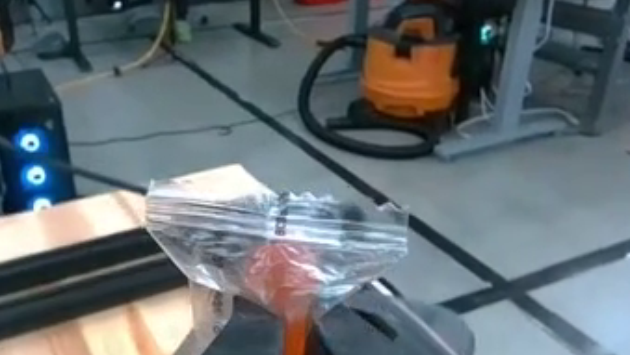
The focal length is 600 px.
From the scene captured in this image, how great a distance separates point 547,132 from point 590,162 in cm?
30.8

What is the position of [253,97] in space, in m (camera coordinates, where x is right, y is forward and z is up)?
(-0.341, 3.311, 0.433)

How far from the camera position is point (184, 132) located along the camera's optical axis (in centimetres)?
290.5

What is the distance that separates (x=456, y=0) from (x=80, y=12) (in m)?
2.779

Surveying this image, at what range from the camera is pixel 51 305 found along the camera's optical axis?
1.367ft

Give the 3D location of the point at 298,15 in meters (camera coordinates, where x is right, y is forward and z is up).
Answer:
(-0.147, 4.872, 1.269)

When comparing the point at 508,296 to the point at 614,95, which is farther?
the point at 614,95

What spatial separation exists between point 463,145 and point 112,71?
2225 mm

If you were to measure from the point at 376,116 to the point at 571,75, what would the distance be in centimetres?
109.3

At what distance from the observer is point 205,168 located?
8.452ft

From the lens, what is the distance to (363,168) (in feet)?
8.569

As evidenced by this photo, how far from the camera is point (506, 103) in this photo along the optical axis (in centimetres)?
276.5

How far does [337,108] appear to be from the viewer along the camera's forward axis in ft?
10.197

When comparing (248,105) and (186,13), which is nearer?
(248,105)

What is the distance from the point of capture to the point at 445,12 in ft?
9.482

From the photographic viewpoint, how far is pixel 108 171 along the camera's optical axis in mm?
2527

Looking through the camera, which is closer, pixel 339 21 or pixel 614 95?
pixel 614 95
